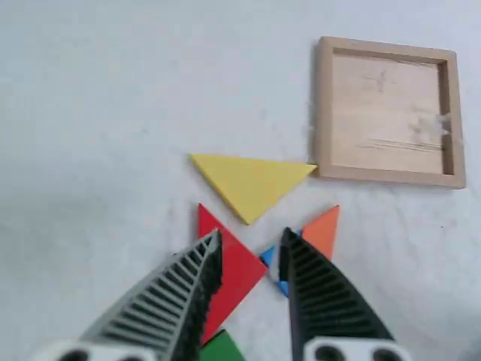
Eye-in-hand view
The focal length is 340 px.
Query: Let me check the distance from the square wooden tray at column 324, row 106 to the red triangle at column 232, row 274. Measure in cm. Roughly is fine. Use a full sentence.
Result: In the real scene, the square wooden tray at column 324, row 106 and the red triangle at column 232, row 274 are separated by 15 centimetres, point to point.
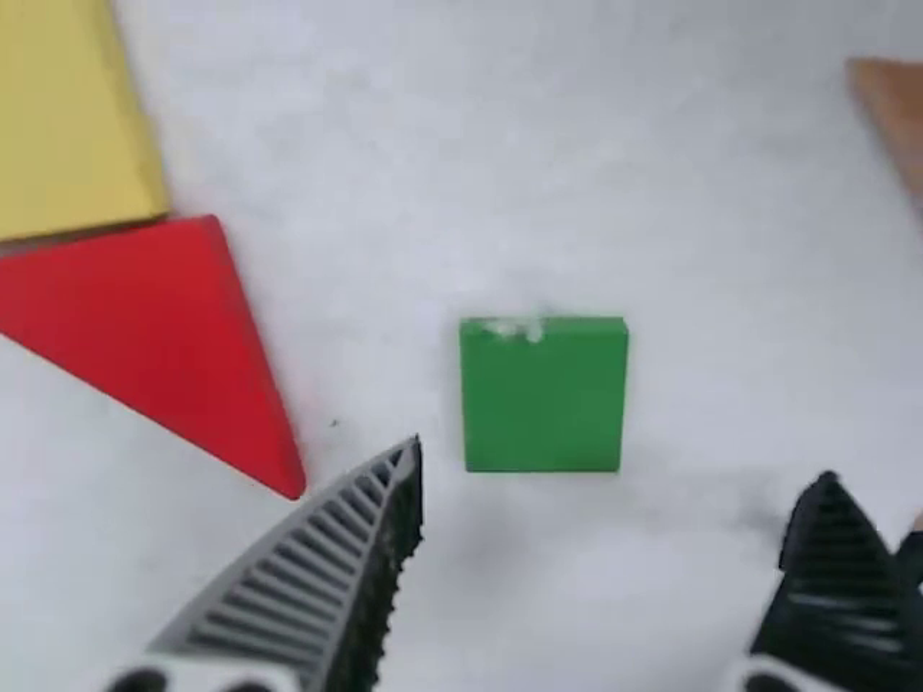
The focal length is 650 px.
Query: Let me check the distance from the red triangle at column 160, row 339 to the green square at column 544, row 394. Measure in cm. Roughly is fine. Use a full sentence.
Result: In the real scene, the red triangle at column 160, row 339 and the green square at column 544, row 394 are separated by 8 centimetres, point to point.
